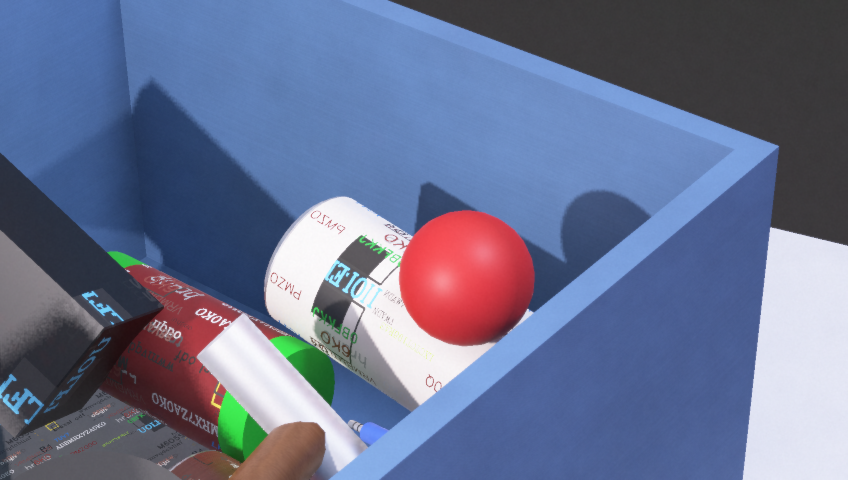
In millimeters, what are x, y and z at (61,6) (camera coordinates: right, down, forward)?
(-186, -120, 1047)

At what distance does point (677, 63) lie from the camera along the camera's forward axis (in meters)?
2.782

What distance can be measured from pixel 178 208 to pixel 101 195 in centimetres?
4.3

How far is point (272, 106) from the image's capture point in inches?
40.98

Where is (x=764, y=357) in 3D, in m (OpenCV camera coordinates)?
(0.184, 0.063, 1.099)

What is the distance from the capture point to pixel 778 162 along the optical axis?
2.576m

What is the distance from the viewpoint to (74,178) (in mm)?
1102

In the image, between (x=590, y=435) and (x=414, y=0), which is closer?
(x=590, y=435)

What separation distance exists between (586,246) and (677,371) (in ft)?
0.338

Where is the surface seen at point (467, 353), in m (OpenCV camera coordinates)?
(0.018, 0.048, 0.866)

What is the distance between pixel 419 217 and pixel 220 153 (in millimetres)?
136

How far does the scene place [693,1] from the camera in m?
2.928

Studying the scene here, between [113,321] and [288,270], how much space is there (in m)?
0.081

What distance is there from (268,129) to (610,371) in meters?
0.308

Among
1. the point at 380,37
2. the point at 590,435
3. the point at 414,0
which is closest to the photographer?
the point at 590,435

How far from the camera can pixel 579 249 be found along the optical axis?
37.31 inches

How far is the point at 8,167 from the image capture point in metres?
0.945

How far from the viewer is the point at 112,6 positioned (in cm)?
107.7

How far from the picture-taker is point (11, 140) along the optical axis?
1052 mm

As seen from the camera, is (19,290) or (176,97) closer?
(19,290)

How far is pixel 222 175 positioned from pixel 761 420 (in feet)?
1.027

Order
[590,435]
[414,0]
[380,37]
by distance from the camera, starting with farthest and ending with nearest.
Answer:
[414,0], [380,37], [590,435]
